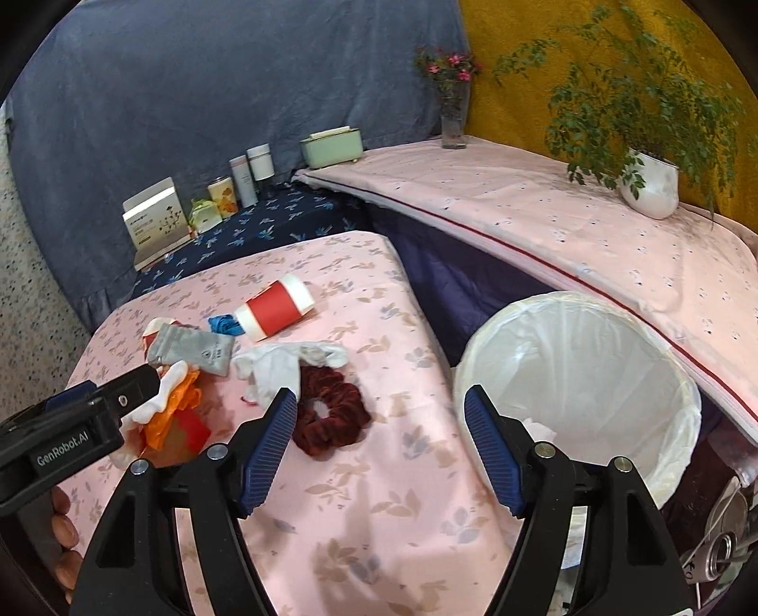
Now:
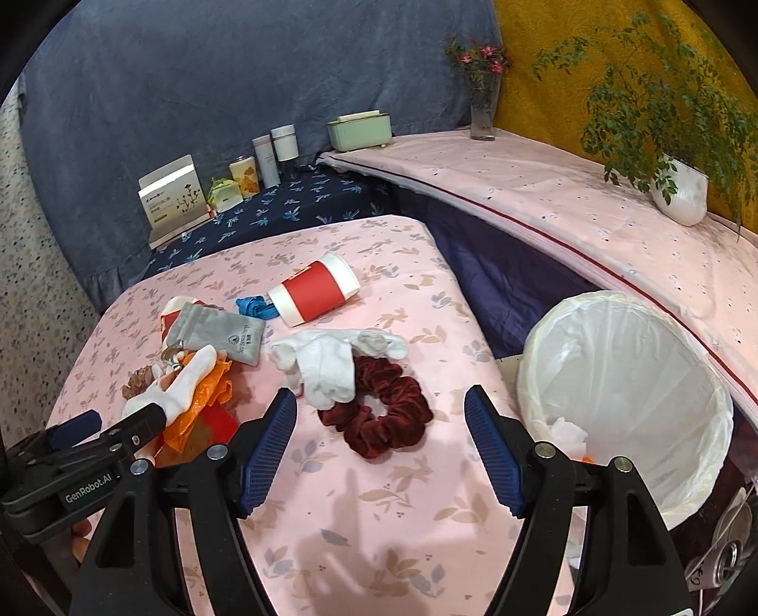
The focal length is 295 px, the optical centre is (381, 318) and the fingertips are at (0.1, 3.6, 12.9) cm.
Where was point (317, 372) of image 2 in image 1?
[267, 381]
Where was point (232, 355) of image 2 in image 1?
[203, 368]
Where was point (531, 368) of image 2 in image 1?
[467, 372]
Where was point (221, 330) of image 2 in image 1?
[195, 346]
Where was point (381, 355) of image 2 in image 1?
[322, 364]
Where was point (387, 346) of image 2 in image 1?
[327, 356]
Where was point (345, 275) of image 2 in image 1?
[301, 293]
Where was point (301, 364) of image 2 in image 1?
[256, 374]
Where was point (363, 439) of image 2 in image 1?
[306, 438]
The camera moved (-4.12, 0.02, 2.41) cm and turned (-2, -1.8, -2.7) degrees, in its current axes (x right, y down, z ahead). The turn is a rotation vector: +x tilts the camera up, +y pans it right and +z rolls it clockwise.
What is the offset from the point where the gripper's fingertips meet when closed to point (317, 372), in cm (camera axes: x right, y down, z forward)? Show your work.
Match in image 1: (267, 381)
Lens distortion: too large to triangulate
Estimated depth ≈ 20.2 cm
Right of the camera ≈ -4.5 cm
Down from the camera ≈ 3.8 cm
From the fingertips = (right, down, depth) - fingertips = (-4.5, 3.8, 20.2) - (0.1, 3.6, 12.9) = (-4.6, 0.2, 7.3) cm
Is that point where the fingertips would close? no
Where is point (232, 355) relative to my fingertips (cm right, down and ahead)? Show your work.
Match in image 1: (203, 368)
Lens distortion: too large to triangulate
Estimated depth ≈ 26.0 cm
Right of the camera ≈ -14.6 cm
Down from the camera ≈ 3.6 cm
From the fingertips = (right, down, depth) - fingertips = (-14.6, 3.6, 26.0) - (0.1, 3.6, 12.9) = (-14.7, 0.0, 13.1) cm
Is that point where the fingertips would close? no
